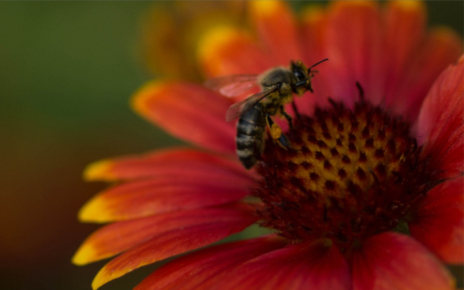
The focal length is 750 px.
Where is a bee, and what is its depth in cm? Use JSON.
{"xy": [262, 104], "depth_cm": 10.0}
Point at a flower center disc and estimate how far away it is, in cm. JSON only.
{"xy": [341, 175], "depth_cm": 9.0}
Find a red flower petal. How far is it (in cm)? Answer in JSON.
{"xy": [152, 228], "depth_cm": 9.6}
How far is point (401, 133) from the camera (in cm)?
9.5
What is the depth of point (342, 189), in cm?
8.9
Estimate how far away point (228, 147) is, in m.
0.114
